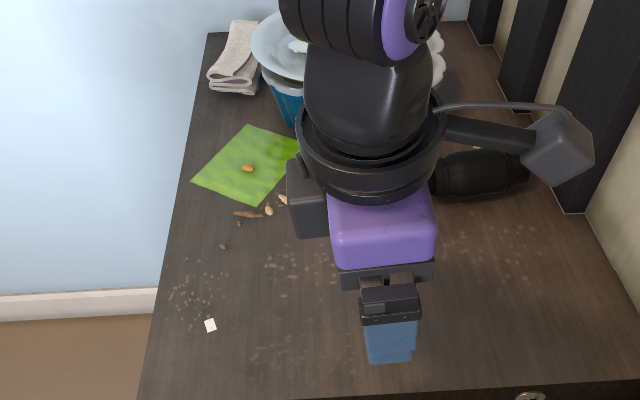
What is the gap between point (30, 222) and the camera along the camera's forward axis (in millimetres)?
1067

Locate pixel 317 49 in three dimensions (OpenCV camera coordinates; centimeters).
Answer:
(-0.1, -6.1, 20.9)

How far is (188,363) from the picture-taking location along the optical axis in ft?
1.37

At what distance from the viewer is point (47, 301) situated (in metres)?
1.25

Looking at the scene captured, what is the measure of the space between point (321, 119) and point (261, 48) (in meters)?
0.38

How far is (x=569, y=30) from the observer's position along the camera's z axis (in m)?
0.53

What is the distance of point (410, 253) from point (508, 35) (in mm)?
540

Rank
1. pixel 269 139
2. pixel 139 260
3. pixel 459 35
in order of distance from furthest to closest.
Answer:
pixel 139 260
pixel 459 35
pixel 269 139

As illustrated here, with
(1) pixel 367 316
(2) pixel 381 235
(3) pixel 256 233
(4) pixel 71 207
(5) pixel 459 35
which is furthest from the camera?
(4) pixel 71 207

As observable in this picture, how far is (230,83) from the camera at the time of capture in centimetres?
64.8

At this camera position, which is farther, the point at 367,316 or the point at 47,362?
the point at 47,362

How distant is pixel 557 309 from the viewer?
1.451 feet

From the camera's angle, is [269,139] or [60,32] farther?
[60,32]

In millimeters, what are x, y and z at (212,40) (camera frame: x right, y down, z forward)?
(-159, -236, 767)

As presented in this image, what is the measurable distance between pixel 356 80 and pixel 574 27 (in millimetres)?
412

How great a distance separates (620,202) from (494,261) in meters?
0.12

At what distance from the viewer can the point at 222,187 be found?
0.55 m

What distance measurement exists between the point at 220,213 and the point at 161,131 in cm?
44.6

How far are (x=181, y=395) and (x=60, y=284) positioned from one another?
0.97 meters

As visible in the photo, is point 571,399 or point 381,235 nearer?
point 381,235

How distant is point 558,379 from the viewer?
400mm

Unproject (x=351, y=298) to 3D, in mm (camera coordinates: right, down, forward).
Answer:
(28, 87, 455)

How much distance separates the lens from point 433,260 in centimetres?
25.5
